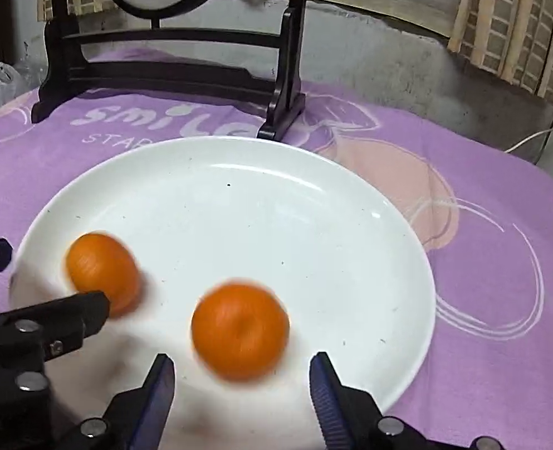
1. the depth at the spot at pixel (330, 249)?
23.5 cm
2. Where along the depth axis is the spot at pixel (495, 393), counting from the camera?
16.0 cm
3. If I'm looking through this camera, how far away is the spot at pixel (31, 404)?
5.2 cm
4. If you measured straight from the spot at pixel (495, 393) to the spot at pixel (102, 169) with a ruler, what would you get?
31.7 cm
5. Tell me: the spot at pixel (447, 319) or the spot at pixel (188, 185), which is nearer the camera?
the spot at pixel (447, 319)
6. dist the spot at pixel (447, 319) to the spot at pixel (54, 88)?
54.5 cm
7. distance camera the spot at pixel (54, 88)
39.8 cm
